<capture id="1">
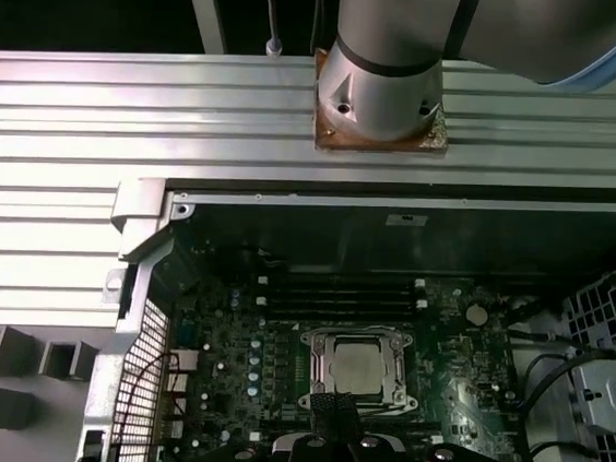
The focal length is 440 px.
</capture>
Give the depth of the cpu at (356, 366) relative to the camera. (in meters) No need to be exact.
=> 0.38 metres
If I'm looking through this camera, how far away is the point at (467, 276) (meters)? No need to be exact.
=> 0.42 metres
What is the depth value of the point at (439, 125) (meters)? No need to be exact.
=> 0.52 metres
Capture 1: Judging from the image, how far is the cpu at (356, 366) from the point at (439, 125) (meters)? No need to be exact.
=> 0.31 metres
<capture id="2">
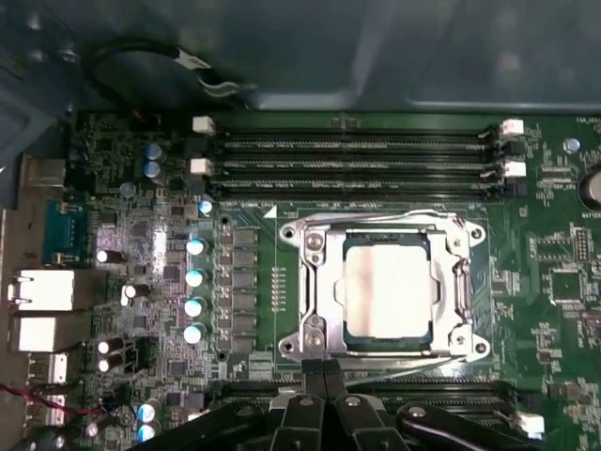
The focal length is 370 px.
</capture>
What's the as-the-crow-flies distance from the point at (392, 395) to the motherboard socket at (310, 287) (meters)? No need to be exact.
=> 0.06 metres
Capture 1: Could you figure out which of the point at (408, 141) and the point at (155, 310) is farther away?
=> the point at (408, 141)
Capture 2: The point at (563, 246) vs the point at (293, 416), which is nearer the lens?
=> the point at (293, 416)
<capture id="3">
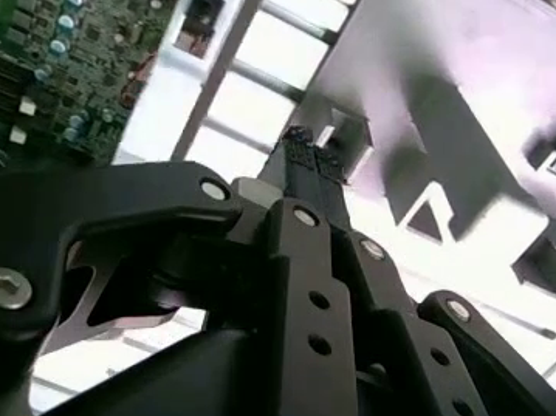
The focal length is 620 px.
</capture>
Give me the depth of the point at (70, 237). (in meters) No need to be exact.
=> 0.08 metres
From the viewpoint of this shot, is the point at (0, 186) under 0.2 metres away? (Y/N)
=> Y
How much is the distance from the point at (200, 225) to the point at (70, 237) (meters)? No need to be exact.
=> 0.03 metres
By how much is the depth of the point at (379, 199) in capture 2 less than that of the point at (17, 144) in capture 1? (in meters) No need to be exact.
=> 0.33 metres
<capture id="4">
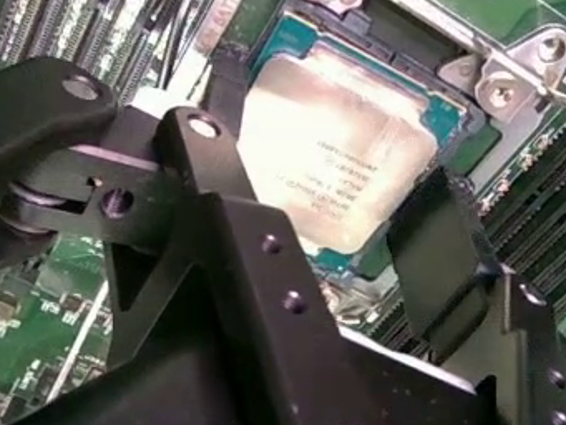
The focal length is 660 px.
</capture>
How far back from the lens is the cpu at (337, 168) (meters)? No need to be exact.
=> 0.15 metres
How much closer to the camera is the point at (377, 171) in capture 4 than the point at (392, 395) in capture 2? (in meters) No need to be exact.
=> 0.03 metres
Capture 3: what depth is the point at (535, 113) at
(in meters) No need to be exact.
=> 0.37 metres
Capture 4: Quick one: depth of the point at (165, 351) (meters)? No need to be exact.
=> 0.07 metres
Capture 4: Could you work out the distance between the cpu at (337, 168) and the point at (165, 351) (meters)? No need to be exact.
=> 0.08 metres
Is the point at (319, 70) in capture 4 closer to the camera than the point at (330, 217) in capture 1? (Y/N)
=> Y
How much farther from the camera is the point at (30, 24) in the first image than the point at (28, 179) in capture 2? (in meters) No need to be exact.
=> 1.30 metres
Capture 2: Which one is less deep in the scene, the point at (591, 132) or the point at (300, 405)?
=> the point at (300, 405)
